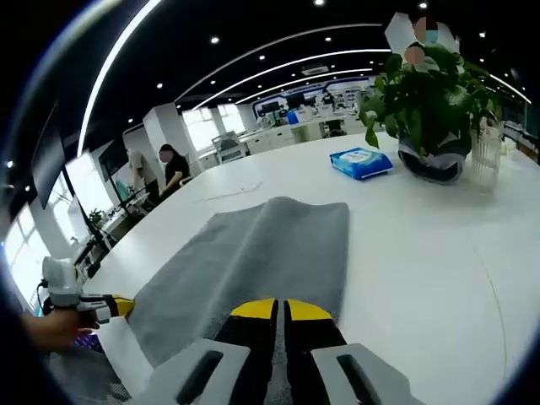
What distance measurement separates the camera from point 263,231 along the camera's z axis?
27.8 centimetres

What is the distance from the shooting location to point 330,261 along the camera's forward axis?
0.21 metres

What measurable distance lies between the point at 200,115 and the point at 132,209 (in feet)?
14.96

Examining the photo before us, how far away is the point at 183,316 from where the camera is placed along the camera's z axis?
18.9 cm

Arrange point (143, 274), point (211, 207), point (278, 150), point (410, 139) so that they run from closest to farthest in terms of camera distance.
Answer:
point (410, 139) → point (143, 274) → point (211, 207) → point (278, 150)

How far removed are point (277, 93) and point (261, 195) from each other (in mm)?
6667

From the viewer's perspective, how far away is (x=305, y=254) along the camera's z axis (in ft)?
0.76

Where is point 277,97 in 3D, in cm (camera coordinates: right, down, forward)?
(-1.7, -435.3, 551.0)

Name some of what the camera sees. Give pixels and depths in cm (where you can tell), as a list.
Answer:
- potted plant [430,110]
- blue wipes packet [361,162]: 37.0 cm
- grey towel [253,253]: 24.6 cm

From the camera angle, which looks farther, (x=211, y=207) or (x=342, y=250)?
(x=211, y=207)

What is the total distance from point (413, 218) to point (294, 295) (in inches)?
8.49

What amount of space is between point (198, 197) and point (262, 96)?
6.60 m

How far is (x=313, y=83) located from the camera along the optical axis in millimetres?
4939

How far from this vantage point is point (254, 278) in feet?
0.70

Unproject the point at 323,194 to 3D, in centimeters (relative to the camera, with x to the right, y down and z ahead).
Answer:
(9.9, -4.5, 37.2)

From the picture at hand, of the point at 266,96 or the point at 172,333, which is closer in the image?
the point at 172,333

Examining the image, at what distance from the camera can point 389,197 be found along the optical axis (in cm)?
28.6

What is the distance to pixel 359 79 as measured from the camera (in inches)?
169.34
